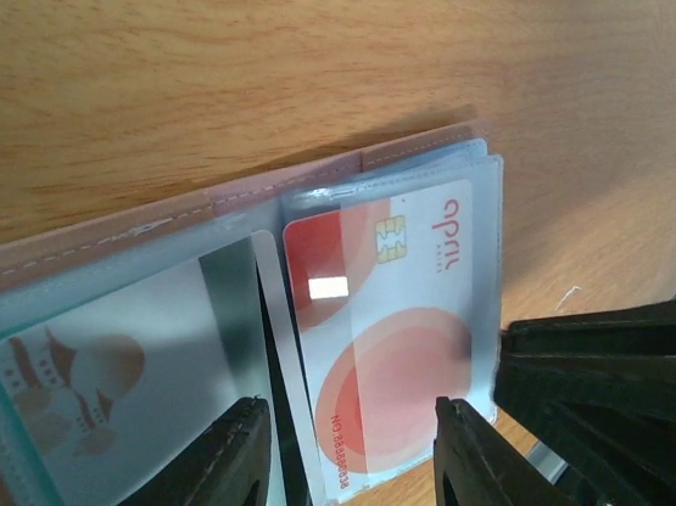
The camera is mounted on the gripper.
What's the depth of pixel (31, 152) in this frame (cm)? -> 7.8
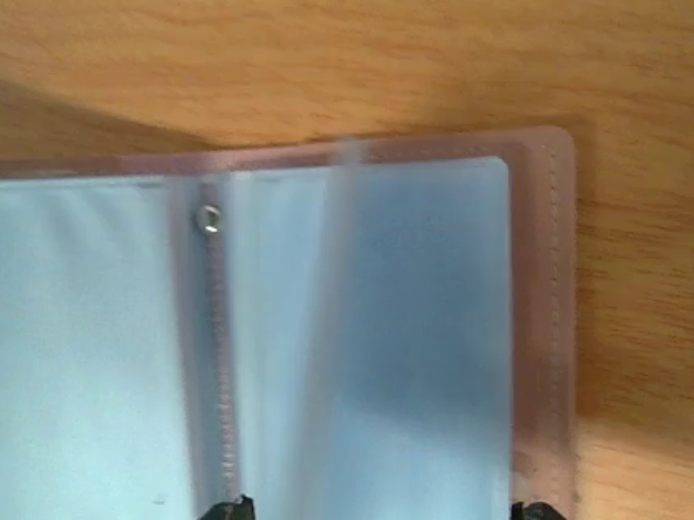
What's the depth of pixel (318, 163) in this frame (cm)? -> 14.5
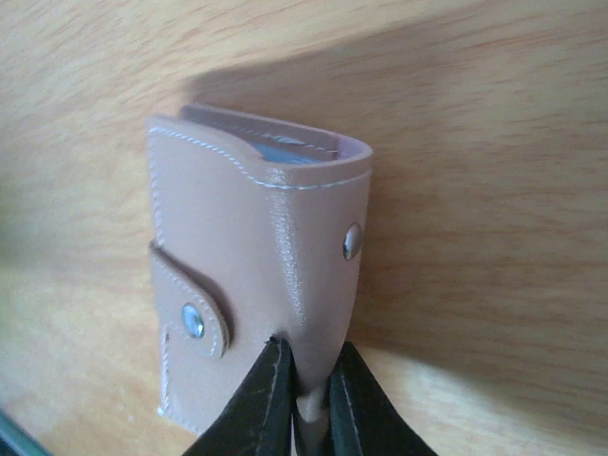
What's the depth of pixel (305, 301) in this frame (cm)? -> 7.9
